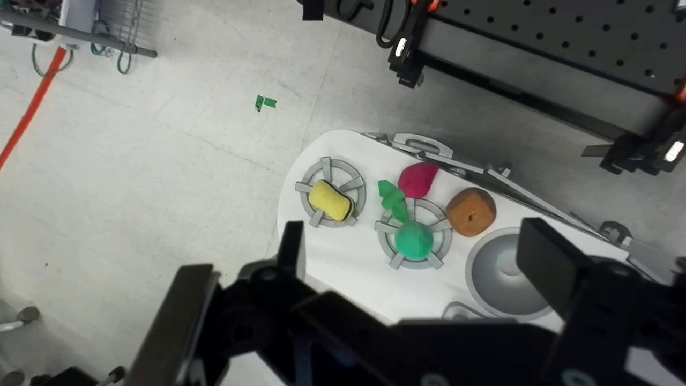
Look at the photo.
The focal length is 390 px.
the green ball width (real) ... 6.8 centimeters
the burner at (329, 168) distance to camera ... 78.7 centimeters
